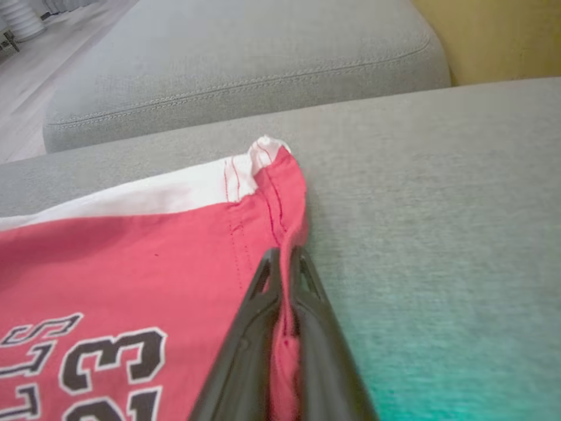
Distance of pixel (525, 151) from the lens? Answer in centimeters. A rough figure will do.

~14 cm.

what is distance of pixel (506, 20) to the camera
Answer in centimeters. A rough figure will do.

~29 cm.

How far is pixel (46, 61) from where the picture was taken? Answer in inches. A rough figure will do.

~74 in.

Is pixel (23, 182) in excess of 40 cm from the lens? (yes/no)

No.

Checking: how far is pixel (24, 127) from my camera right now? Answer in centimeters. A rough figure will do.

~127 cm.

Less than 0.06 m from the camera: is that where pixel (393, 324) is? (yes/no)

No.

